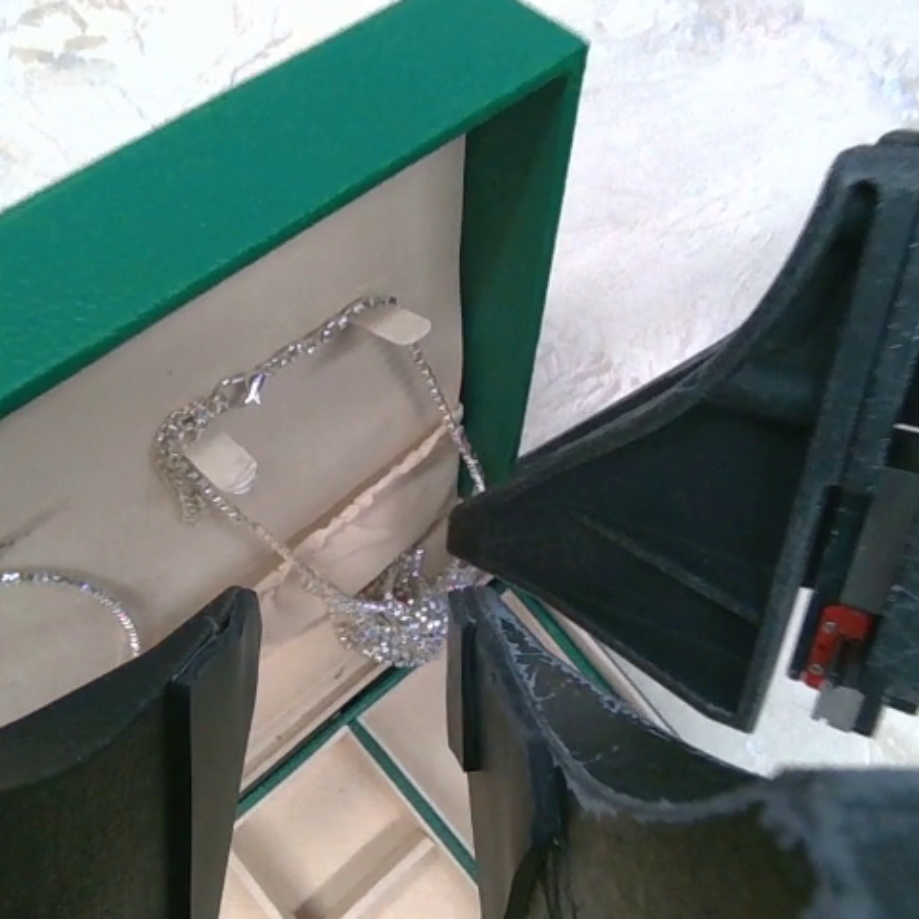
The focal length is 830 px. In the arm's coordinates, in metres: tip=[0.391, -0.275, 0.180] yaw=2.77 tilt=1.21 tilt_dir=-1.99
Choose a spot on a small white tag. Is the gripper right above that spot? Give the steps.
Small white tag: pixel (217, 454)
Going straight down, the gripper lands at: (336, 679)
Offset right in the image ≈ -0.026 m
Offset up in the image ≈ 0.023 m
Image right, in the arm's axes = (cos(yaw), sin(yaw)) = (cos(2.77), sin(2.77)) = (-0.932, 0.363)
Image up, in the arm's axes = (-sin(yaw), cos(yaw)) = (-0.363, -0.932)
Move = offset right × image right + offset up × image up = -0.026 × (-0.932, 0.363) + 0.023 × (-0.363, -0.932) = (0.016, -0.031) m
Target = tip + move = (0.391, -0.275) + (0.016, -0.031) = (0.407, -0.306) m
Length of the move = √(0.016² + (-0.031)²) = 0.035 m
Lined up (within 0.02 m)? 0.035 ≥ 0.02, so no
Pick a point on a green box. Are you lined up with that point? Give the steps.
Green box: pixel (25, 297)
Going straight down, the gripper lands at: (336, 679)
Offset right in the image ≈ -0.045 m
Offset up in the image ≈ 0.024 m
Image right, in the arm's axes = (cos(yaw), sin(yaw)) = (cos(2.77), sin(2.77)) = (-0.932, 0.363)
Image up, in the arm's axes = (-sin(yaw), cos(yaw)) = (-0.363, -0.932)
Move = offset right × image right + offset up × image up = -0.045 × (-0.932, 0.363) + 0.024 × (-0.363, -0.932) = (0.033, -0.039) m
Target = tip + move = (0.391, -0.275) + (0.033, -0.039) = (0.424, -0.314) m
Length of the move = √(0.033² + (-0.039)²) = 0.051 m
Lined up (within 0.02 m)? 0.051 ≥ 0.02, so no
